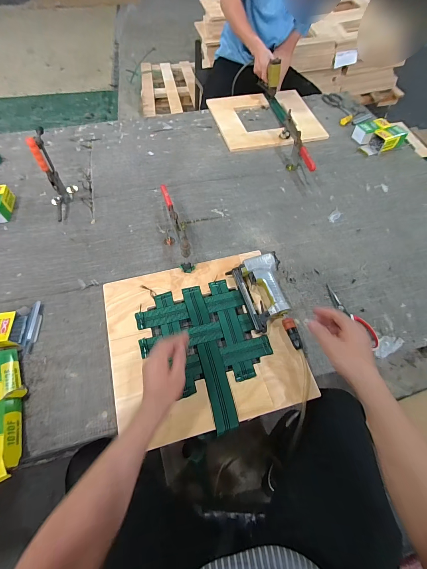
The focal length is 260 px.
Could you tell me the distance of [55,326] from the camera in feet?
2.091

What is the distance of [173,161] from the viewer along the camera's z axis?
98.8 centimetres

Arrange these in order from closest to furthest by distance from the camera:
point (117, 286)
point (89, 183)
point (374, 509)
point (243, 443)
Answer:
point (374, 509) < point (117, 286) < point (89, 183) < point (243, 443)

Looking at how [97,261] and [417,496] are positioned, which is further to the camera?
[97,261]

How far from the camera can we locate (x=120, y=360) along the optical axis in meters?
0.584

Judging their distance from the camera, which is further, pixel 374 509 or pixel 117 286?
pixel 117 286

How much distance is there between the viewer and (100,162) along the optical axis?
38.51 inches

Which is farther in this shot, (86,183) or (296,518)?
(86,183)

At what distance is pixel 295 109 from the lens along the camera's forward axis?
3.800 feet

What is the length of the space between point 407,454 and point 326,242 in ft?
1.836

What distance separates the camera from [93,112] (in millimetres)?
2142

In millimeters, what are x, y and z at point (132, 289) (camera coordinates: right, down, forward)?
(-213, 12, 678)

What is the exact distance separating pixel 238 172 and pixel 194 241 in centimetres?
35.4

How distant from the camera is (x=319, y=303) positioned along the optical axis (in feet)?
2.201

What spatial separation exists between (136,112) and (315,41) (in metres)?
1.392

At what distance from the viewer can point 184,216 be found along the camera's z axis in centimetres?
84.0

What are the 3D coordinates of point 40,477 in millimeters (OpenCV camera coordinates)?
(-617, 691, 926)

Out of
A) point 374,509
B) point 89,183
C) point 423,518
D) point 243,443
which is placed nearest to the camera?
point 423,518

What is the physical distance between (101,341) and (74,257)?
28.3 cm

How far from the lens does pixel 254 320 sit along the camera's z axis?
0.607 metres

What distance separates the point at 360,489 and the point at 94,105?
9.441 ft

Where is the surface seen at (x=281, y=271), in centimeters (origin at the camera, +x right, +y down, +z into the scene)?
(18.9, -3.5, 72.4)

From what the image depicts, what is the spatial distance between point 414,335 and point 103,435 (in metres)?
0.736
